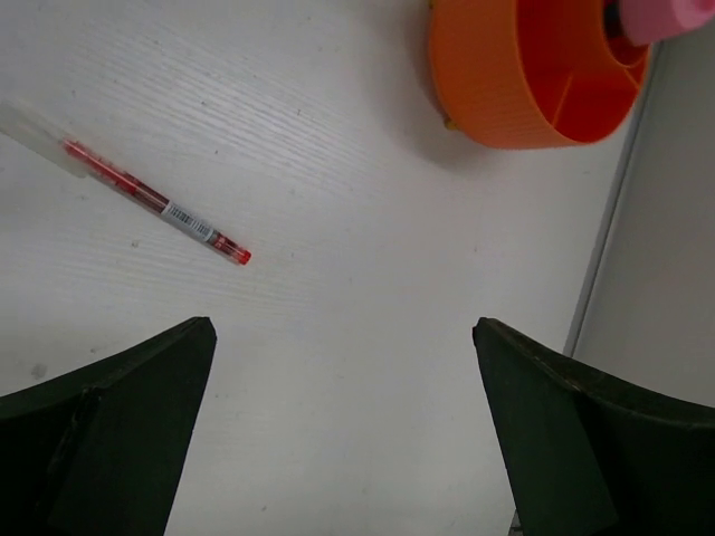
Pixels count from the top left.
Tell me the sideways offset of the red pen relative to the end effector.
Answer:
My estimate is 157 millimeters left.
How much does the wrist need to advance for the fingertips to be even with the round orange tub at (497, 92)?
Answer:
178 millimeters more.
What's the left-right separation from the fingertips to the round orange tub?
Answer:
Looks like 92 millimeters right.
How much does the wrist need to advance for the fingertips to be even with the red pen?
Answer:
I'd say 109 millimeters.
